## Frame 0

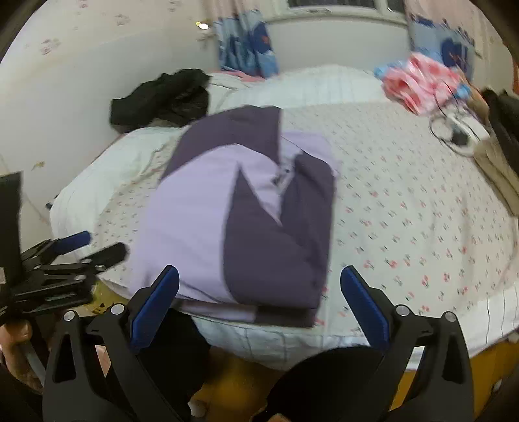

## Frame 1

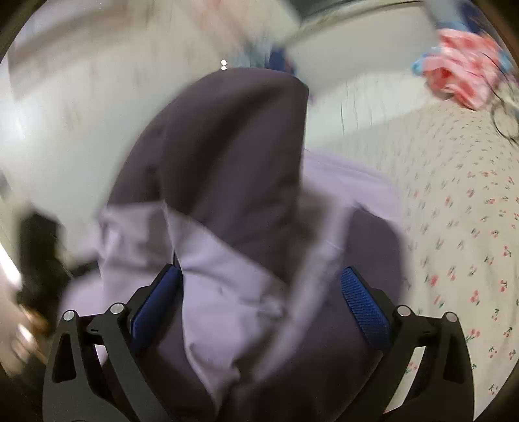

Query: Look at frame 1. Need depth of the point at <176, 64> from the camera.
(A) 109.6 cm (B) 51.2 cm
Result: A
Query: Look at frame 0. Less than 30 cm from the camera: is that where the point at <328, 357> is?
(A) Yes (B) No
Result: A
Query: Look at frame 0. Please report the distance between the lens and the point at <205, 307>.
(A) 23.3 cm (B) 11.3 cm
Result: A
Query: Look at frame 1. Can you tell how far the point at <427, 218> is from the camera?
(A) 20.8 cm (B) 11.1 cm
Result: A
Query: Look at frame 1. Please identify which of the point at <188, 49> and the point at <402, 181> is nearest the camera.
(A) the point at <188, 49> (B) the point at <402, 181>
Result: B
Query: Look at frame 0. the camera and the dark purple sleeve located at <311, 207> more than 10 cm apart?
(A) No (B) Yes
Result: B
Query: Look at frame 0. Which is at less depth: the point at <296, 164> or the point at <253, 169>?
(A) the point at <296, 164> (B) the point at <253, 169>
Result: B
